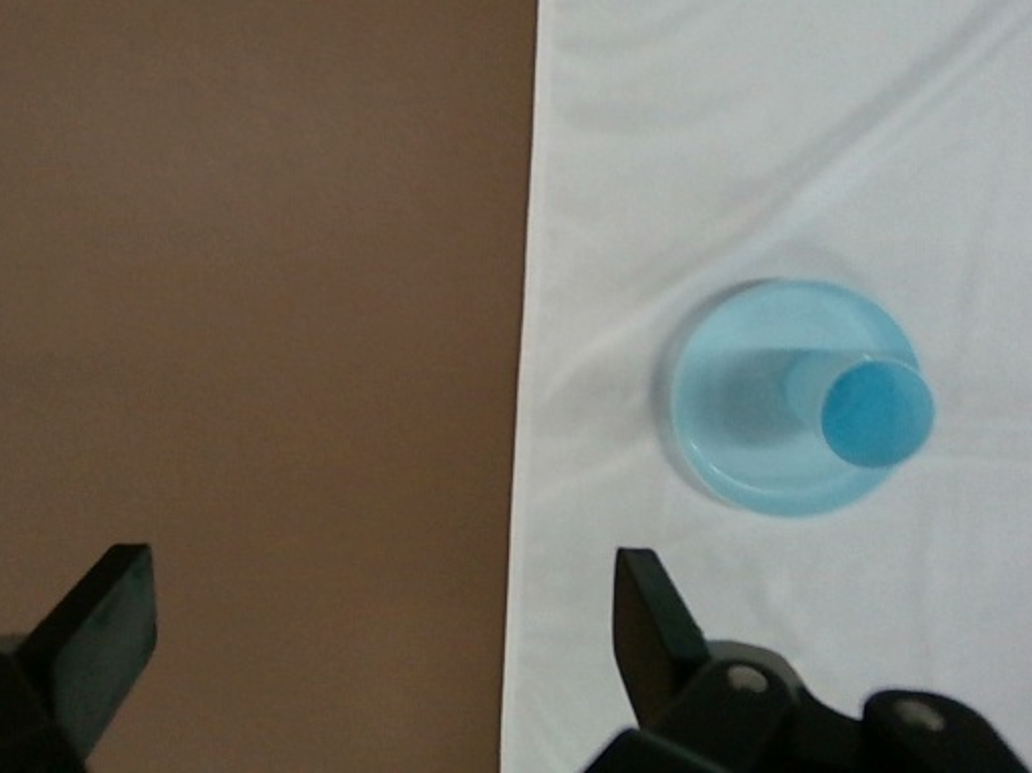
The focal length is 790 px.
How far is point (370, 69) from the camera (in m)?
0.59
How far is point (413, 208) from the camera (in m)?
0.60
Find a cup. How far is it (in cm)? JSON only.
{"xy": [877, 414], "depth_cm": 51.5}
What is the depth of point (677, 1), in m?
0.57
